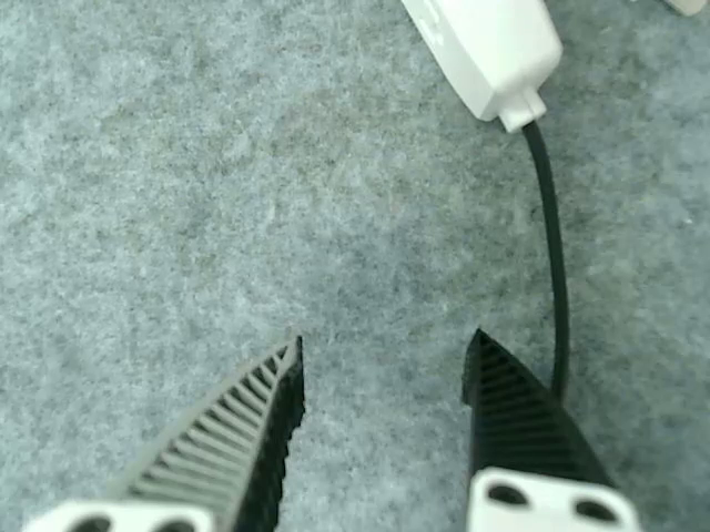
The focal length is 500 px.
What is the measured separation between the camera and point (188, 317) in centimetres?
14.9

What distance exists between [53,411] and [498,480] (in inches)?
5.39

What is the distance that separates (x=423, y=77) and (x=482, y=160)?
3.0cm

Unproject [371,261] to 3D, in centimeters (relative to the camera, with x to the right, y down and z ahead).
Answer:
(0.5, -0.2, 14.3)

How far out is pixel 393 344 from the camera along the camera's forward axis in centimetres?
14.2

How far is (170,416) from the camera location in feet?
0.487

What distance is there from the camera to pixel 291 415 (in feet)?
0.351

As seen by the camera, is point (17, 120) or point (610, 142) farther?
point (17, 120)

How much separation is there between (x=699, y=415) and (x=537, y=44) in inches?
4.10

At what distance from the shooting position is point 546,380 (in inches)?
5.39

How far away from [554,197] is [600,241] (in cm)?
1.9

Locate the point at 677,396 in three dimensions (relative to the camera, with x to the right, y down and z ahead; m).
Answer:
(0.086, 0.034, 0.133)

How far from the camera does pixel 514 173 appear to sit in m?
0.140

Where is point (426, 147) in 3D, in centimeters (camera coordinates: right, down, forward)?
(2.1, -3.4, 14.3)

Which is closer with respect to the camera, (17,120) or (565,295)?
(565,295)

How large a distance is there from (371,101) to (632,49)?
0.073m

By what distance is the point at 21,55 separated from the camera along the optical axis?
0.523 feet

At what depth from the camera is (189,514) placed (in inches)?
2.73

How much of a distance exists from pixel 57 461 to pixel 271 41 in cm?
14.2

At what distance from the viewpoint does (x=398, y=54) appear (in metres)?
0.146

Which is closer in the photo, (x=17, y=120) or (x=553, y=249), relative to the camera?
(x=553, y=249)
